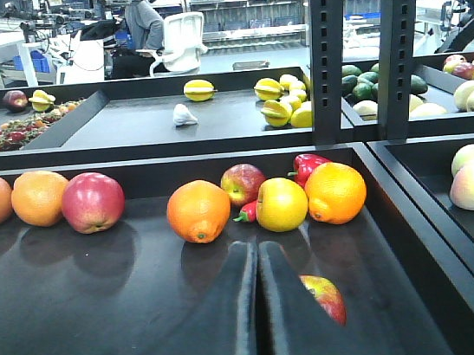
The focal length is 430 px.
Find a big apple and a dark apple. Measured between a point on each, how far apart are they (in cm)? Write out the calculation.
Big apple: pixel (94, 198), depth ≈ 66.4 cm
Dark apple: pixel (15, 100), depth ≈ 146.0 cm
Gap in the image plane ≈ 62.7 cm
Depth gap = 146.0 - 66.4 = 79.6 cm
Straight-line distance = sqrt(gap in the image plane^2 + depth gap^2) = sqrt(62.7^2 + 79.6^2) = 101.3 cm
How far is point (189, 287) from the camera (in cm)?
55.4
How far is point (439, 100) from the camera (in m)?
1.242
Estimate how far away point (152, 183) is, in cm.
79.9
